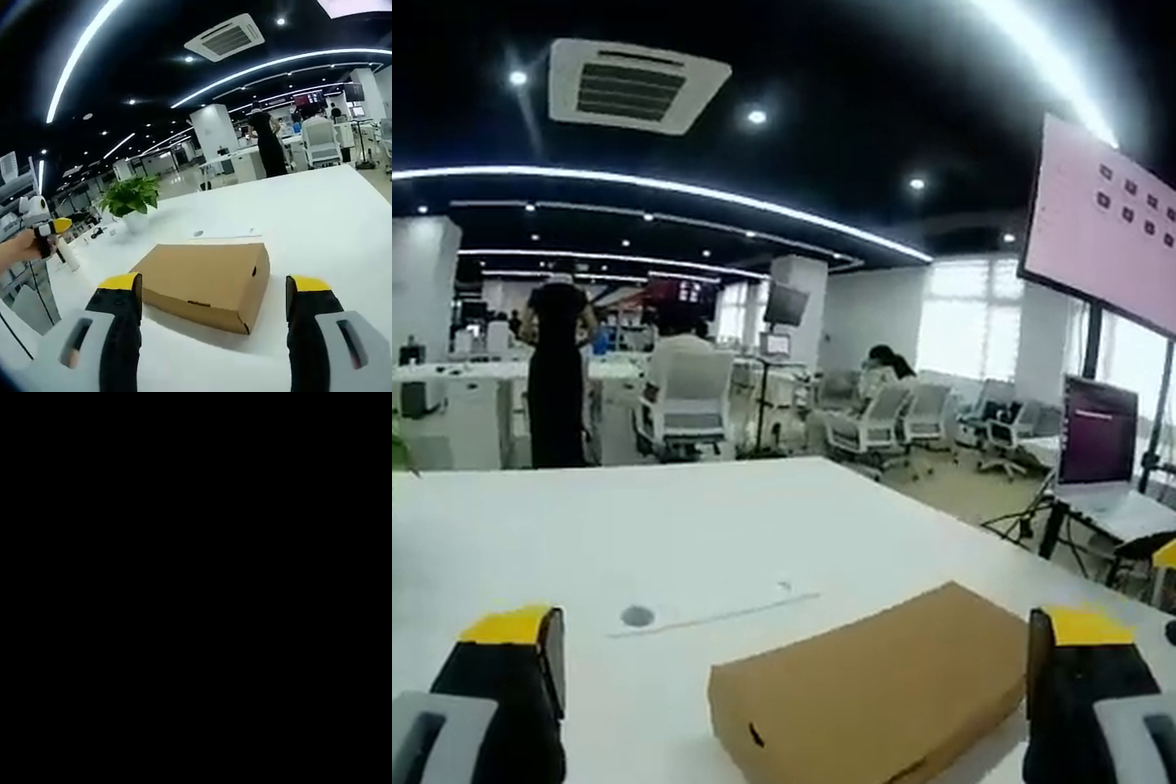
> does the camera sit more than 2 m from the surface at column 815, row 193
Yes
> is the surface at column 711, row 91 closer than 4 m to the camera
Yes
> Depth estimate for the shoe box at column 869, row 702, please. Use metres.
0.24
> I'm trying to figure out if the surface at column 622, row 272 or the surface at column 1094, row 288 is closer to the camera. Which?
surface at column 1094, row 288
